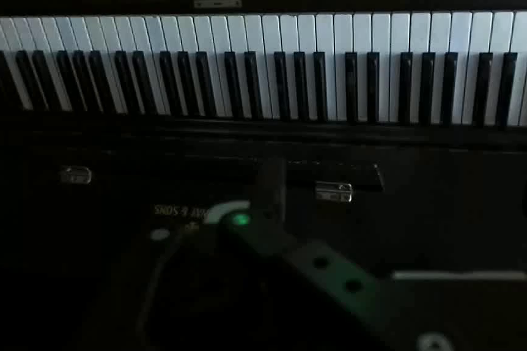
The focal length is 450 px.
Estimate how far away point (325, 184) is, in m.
0.57
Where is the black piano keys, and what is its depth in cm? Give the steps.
Pixel: (320, 88)
Edges: (318, 52), (322, 121)
Size in the image = √((322 - 318)² + (121 - 52)²) = 69 px
Physical size ≈ 9.8 cm
Depth = focal length × physical size / size in the image = 450 × 9.8 / 69 = 63.9 cm
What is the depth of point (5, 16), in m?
0.65
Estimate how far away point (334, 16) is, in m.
0.56
